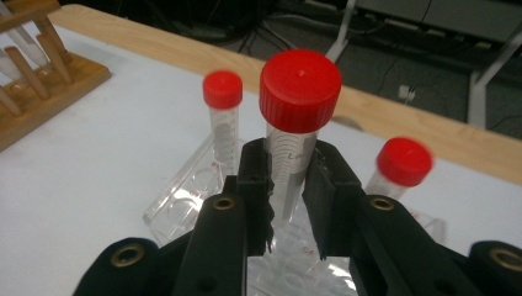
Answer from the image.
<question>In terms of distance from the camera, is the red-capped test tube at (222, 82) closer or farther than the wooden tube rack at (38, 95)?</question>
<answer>closer</answer>
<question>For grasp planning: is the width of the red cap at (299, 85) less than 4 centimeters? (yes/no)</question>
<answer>yes</answer>
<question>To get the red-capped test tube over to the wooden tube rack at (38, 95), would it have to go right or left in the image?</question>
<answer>left</answer>
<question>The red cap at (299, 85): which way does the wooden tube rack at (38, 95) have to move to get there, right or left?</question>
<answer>right</answer>
